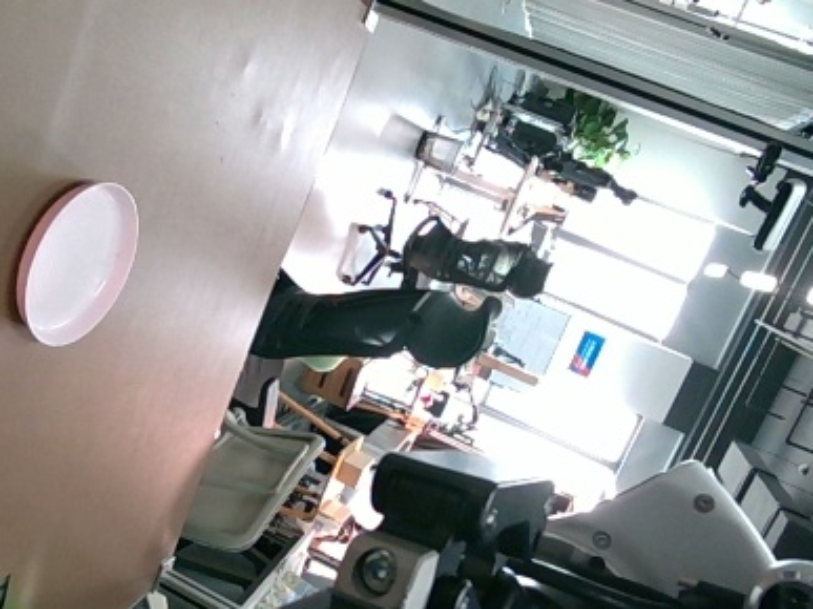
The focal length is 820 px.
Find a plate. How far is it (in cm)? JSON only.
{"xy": [85, 238], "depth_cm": 88.1}
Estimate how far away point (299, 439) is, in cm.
228.0
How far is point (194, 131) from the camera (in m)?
1.026
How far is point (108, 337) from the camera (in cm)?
103.9
